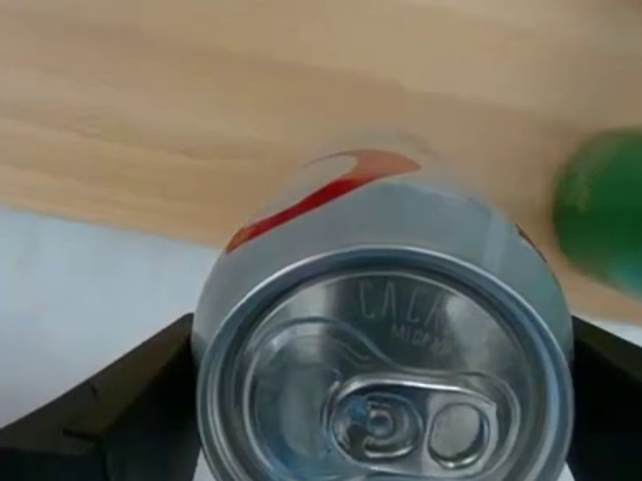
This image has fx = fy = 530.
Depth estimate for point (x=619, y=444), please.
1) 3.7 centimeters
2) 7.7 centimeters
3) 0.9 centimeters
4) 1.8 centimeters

2) 7.7 centimeters

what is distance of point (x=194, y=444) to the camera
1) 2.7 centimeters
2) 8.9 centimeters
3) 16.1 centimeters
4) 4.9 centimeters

2) 8.9 centimeters

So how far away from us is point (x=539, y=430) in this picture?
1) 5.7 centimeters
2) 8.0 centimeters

2) 8.0 centimeters

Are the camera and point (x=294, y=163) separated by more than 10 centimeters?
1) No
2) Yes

2) Yes

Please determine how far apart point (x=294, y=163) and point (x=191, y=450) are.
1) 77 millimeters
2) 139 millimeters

2) 139 millimeters

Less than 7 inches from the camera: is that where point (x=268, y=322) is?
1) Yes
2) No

1) Yes

